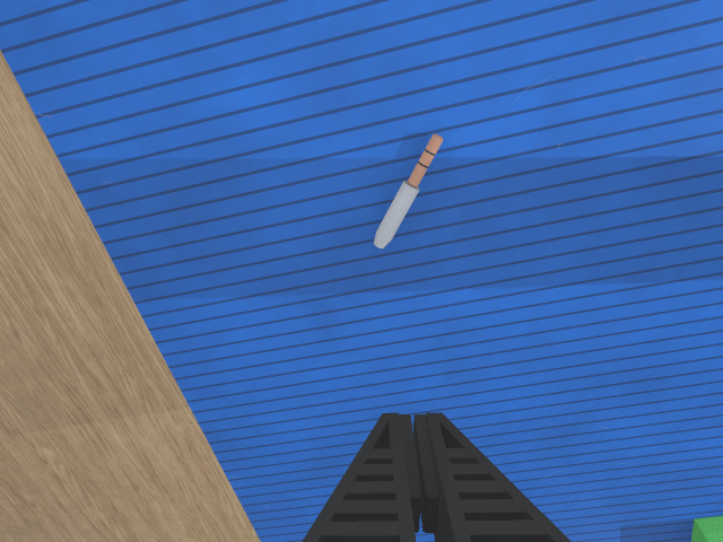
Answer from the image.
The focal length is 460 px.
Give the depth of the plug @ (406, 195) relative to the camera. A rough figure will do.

Approximately 254mm.

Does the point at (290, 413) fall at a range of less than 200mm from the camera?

No.

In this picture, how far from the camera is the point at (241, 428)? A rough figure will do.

Approximately 354mm.

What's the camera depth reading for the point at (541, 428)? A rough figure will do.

Approximately 344mm.

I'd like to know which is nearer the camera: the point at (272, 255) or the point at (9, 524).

The point at (272, 255).

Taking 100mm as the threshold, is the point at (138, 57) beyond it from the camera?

Yes.

